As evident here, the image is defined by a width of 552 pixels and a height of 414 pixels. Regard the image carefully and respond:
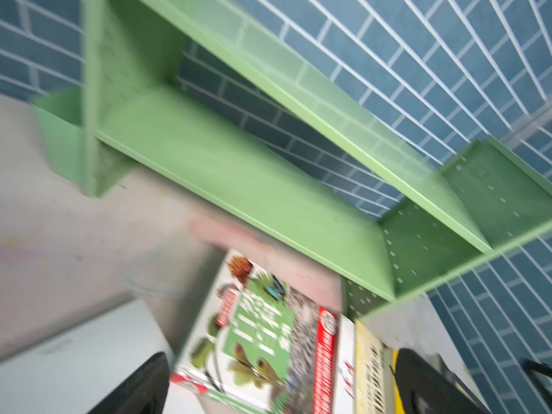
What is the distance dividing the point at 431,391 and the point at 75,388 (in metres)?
0.32

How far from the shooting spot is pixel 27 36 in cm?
38.4

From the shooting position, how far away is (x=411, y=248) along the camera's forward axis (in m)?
0.43

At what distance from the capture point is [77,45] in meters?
0.40

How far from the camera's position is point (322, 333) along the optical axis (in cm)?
38.2

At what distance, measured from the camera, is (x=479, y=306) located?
2.180ft

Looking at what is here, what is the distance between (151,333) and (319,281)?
1.099 ft

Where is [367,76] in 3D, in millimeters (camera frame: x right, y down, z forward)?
(193, -254, 501)

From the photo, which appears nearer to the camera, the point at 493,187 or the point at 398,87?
the point at 493,187

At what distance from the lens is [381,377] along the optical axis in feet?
1.29

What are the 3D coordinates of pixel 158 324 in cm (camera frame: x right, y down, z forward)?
(-15.5, 14.6, 29.9)

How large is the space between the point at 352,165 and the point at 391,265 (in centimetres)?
31.0

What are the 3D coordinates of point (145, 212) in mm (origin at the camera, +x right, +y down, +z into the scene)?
(-217, 10, 394)

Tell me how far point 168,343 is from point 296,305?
0.644ft

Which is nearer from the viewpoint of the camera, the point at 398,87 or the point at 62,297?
the point at 62,297

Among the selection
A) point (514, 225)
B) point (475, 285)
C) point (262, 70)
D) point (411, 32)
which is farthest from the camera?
point (475, 285)

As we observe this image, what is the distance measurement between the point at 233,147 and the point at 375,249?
329 mm

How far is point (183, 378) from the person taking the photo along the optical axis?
0.24 meters

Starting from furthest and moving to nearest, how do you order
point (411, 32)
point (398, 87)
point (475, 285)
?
point (475, 285) → point (398, 87) → point (411, 32)

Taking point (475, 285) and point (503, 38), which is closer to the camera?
point (503, 38)

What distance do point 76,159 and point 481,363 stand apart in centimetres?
104.1

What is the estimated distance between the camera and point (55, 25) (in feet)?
1.25

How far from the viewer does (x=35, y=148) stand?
371 mm
